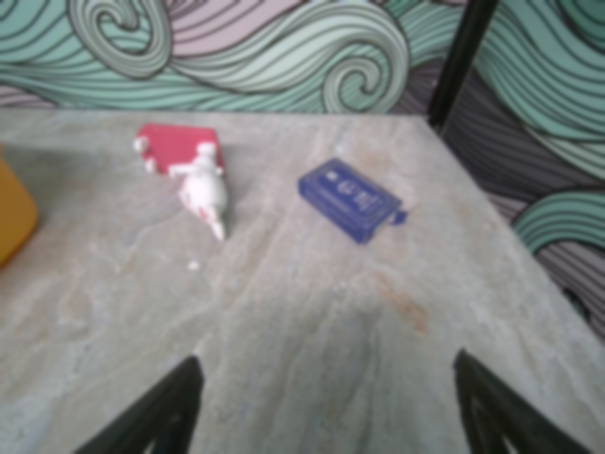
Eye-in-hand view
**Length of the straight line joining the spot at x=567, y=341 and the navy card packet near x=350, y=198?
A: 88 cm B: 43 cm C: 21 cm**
C

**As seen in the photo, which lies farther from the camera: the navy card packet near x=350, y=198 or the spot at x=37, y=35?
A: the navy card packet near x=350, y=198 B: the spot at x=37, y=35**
B

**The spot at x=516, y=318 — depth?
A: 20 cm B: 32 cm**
A

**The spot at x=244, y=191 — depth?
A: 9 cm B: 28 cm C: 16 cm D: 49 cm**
B

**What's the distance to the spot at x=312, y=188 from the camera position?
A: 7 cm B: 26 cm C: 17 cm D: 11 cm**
B

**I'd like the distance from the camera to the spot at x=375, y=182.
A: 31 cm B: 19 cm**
A

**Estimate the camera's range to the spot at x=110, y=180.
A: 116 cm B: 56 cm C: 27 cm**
C

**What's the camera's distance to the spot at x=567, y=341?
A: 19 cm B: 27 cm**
A

